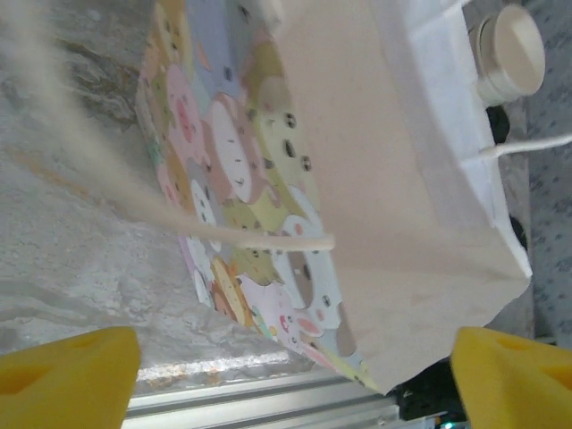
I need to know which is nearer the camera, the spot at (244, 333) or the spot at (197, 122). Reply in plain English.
Of the spot at (244, 333) and the spot at (197, 122), nearest the camera position is the spot at (197, 122).

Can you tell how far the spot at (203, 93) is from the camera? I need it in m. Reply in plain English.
The spot at (203, 93) is at a depth of 0.177 metres.

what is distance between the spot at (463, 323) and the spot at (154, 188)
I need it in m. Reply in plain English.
The spot at (154, 188) lies at a distance from the spot at (463, 323) of about 0.296 metres.

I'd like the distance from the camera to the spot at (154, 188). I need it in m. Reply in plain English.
In camera coordinates, the spot at (154, 188) has a depth of 0.352 metres.

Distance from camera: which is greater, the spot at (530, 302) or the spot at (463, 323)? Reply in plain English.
Of the spot at (530, 302) and the spot at (463, 323), the camera is farther from the spot at (530, 302).

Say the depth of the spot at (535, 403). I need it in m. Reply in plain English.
In camera coordinates, the spot at (535, 403) has a depth of 0.063 metres.

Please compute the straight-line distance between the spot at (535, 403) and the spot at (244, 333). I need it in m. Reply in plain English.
The spot at (535, 403) and the spot at (244, 333) are 0.348 metres apart.

